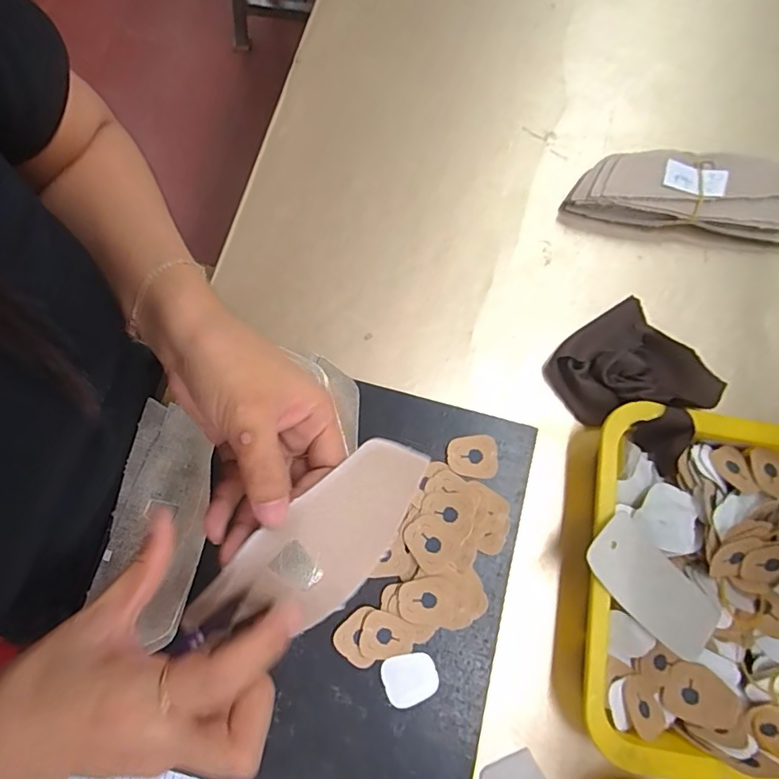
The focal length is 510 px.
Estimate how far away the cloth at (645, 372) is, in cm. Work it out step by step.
Endpoints: (573, 332), (692, 441)
Real size ≈ 13.2 cm
Size in pixels = √((692 − 573)² + (441 − 332)²) = 161 px
Distance from the camera = focal length × real size / size in pixels = 510 × 13.2 / 161 = 41.8 cm
